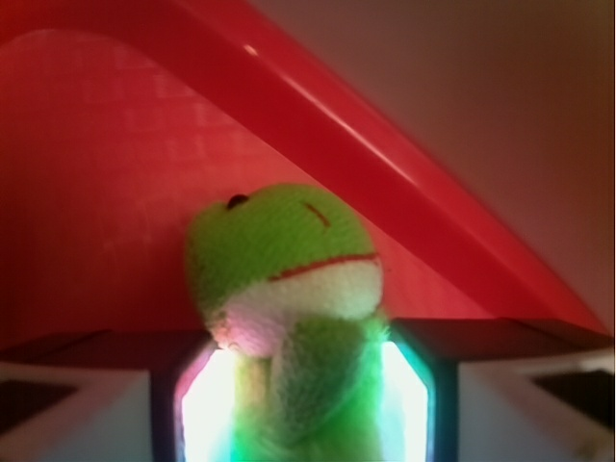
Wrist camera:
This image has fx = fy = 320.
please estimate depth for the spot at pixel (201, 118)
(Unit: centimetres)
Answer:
8.6cm, roughly.
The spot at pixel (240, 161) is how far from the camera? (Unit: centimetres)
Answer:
Estimated at 8.9cm.
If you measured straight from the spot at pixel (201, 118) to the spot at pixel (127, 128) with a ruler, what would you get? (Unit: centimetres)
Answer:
Looks like 1.9cm.
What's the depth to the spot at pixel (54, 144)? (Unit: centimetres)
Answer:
Around 7.3cm.
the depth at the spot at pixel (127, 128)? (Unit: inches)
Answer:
3.1in or so.
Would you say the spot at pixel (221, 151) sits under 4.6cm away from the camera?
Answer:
Nope.
